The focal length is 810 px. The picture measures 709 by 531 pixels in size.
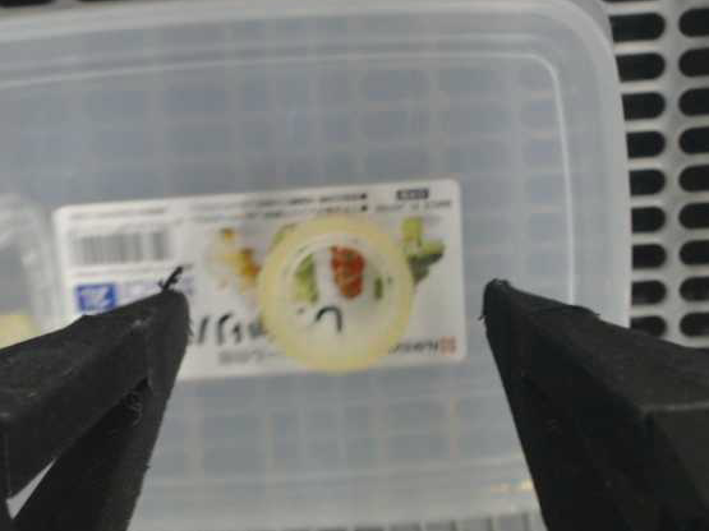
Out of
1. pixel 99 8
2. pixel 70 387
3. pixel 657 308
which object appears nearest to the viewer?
pixel 70 387

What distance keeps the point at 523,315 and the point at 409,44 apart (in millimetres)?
111

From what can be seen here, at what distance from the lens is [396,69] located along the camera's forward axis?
22.3 cm

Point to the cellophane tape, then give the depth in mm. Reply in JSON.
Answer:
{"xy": [336, 292], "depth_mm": 231}

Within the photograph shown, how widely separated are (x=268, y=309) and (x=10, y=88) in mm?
93

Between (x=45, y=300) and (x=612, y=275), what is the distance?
0.159 m

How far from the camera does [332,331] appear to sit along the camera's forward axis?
23.2 centimetres

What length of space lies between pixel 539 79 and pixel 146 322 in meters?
0.135

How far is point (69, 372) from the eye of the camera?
114 millimetres

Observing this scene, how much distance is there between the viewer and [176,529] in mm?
246

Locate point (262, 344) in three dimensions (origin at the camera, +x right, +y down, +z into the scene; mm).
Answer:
(-27, 23, 234)

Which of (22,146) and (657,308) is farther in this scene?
(657,308)

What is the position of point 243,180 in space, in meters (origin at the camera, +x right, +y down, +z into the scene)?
(-0.031, -0.024, 0.227)

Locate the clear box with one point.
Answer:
(523, 120)

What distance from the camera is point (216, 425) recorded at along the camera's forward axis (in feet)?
0.787

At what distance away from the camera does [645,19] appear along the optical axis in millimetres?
296

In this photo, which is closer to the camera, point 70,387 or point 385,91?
point 70,387

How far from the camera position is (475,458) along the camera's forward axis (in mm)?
242

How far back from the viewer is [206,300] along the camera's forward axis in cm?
23.1
